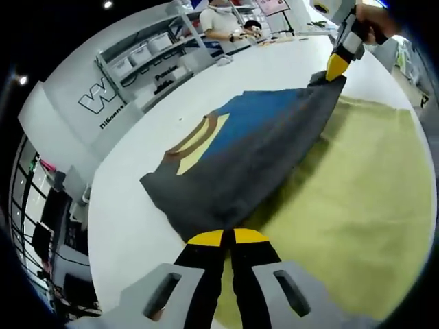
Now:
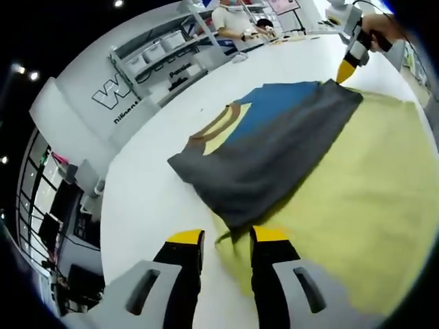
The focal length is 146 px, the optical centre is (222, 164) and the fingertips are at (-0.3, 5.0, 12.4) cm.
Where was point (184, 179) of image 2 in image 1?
[154, 203]
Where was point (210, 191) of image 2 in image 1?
[177, 216]
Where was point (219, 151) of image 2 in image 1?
[192, 170]
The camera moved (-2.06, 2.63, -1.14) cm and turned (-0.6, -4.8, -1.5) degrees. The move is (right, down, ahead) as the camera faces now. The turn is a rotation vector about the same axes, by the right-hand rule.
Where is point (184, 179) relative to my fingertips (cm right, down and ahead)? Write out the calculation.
In image 1: (154, 203)
Lens distortion: too large to triangulate
Depth by eye ≈ 20.2 cm
Right of the camera ≈ -5.5 cm
Down from the camera ≈ 2.2 cm
From the fingertips = (right, down, depth) − fingertips = (-5.5, 2.2, 20.2) − (-0.3, 5.0, 12.4) = (-5.2, -2.8, 7.8) cm
Is that point where the fingertips would close? no
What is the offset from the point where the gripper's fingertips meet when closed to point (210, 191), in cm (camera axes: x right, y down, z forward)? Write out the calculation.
In image 1: (177, 216)
Lens distortion: too large to triangulate
Depth by eye ≈ 15.6 cm
Right of the camera = (x − centre x) × depth / focal length = (210 − 222) × 15.6 / 146 = -1.3 cm
Down from the camera = (y − centre y) × depth / focal length = (191 − 164) × 15.6 / 146 = 2.9 cm
From the fingertips = (right, down, depth) − fingertips = (-1.3, 2.9, 15.6) − (-0.3, 5.0, 12.4) = (-1.0, -2.1, 3.2) cm
Is that point where the fingertips would close? no
